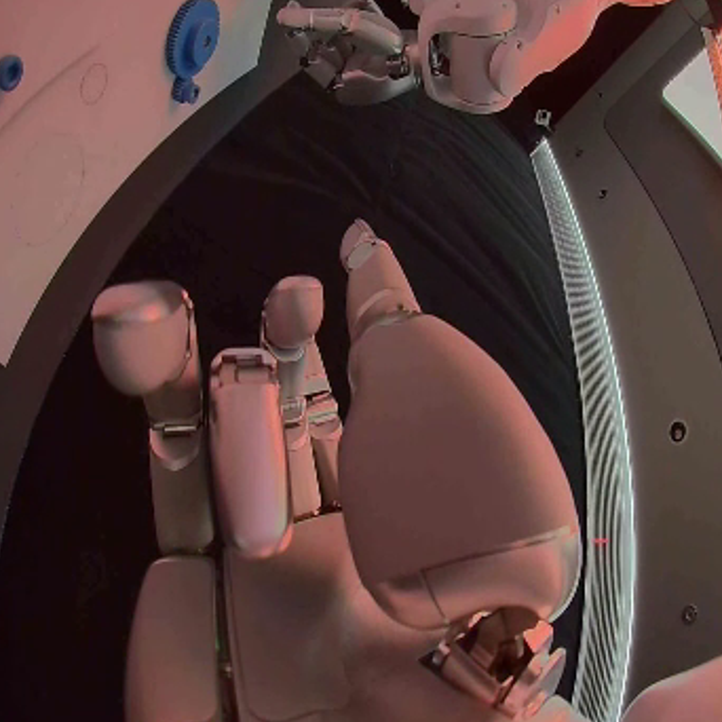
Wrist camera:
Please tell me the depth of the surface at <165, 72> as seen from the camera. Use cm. 15.6 centimetres
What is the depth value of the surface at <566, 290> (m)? 1.519 metres
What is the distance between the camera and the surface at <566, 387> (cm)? 120.8 centimetres
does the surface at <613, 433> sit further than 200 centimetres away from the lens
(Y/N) N
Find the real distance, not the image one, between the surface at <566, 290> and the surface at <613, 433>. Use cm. 83.2 centimetres
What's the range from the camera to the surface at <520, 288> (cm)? 124.2 centimetres
